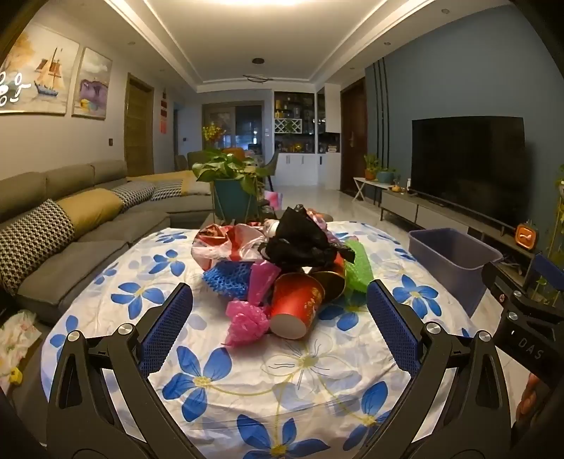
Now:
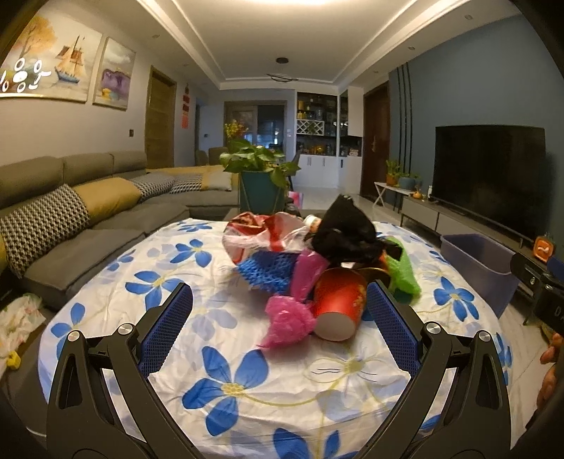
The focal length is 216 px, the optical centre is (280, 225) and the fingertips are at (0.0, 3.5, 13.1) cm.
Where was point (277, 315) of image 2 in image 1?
[235, 318]
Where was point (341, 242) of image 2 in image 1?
[290, 251]
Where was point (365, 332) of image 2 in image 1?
[321, 331]
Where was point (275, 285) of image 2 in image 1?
[235, 290]
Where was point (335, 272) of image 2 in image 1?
[290, 277]
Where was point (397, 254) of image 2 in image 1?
[350, 258]
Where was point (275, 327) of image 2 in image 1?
[233, 328]
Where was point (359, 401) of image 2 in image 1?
[312, 393]
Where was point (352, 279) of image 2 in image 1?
[306, 283]
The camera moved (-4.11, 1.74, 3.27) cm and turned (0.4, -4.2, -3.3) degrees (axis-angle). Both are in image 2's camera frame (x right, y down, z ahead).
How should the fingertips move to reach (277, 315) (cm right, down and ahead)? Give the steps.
Same point in image 1: (235, 318)
Lens distortion: too large to triangulate
Depth ≈ 21.9 cm
Right of the camera ≈ -0.3 cm
Down from the camera ≈ 9.8 cm
From the fingertips = (right, down, depth) - fingertips = (-0.3, 9.8, 21.9) - (0.0, 3.5, 13.1) = (-0.3, 6.3, 8.8) cm
Between the fingers? no
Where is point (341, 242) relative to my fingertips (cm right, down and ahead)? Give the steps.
Same point in image 1: (290, 251)
Lens distortion: small
Without the rotation = (290, 251) rotated by (-0.4, 4.2, 3.3) degrees = (304, 254)
Parallax in x = 304 - 341 = -37 px
Pixels from centre = 304 - 280 = 24 px
Depth = (focal length · move right - pixels from centre · move ahead) / parallax = (216 · (-4.11) - 24 · 3.27) / (-37) = (-887.76 - 78.48) / (-37) = -966.24 / (-37) = 26.1 cm
Right of the camera = (x - centre x) · depth / focal length = (341 - 280) · 26.1 / 216 = 7.4 cm
Down from the camera = (y - centre y) · depth / focal length = (242 - 225) · 26.1 / 216 = 2.1 cm
From the fingertips = (right, down, depth) - fingertips = (7.4, 2.1, 26.1) - (0.0, 3.5, 13.1) = (7.4, -1.4, 13.0) cm
Between the fingers? no
